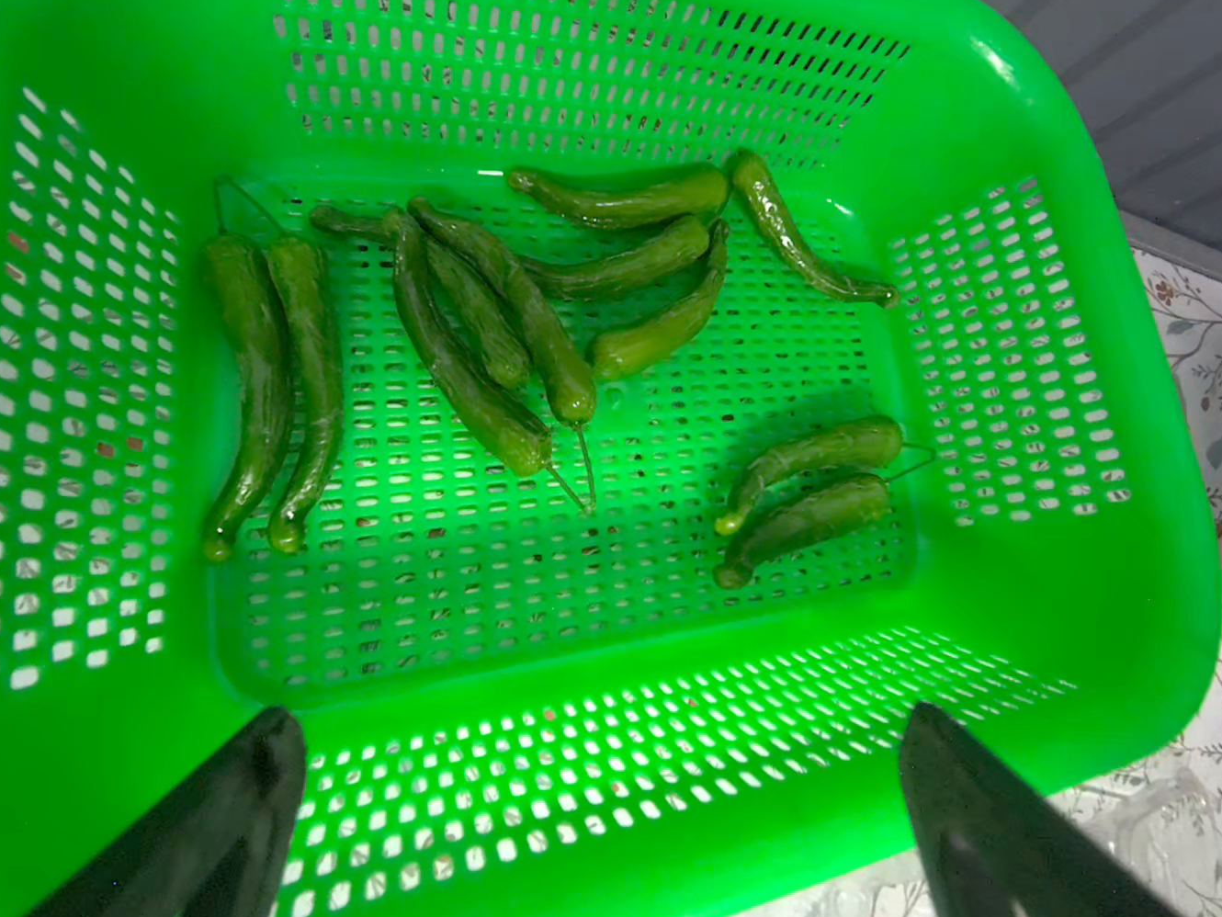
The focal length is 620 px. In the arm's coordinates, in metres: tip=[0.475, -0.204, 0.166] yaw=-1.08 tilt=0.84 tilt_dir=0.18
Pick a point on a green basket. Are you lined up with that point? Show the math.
Green basket: at (605, 743)
Spot straight below the gripper: (468, 660)
Error right in the image: about 0.036 m
Error up in the image: about -0.019 m
Image right, in the arm's axes = (cos(yaw), sin(yaw)) = (cos(-1.08), sin(-1.08)) = (0.471, -0.882)
Image up, in the arm's axes = (-sin(yaw), cos(yaw)) = (0.882, 0.471)
Move = error right * image right + error up * image up = 0.036 * (0.471, -0.882) + (-0.019) * (0.882, 0.471) = (0.000, -0.041) m
Goal = tip + move = (0.475, -0.204) + (0.000, -0.041) = (0.475, -0.245) m
Length of the move = sqrt(0.000^2 + (-0.041)^2) = 0.041 m
Lined up (within 0.02 m)? 0.041 >= 0.02, so no
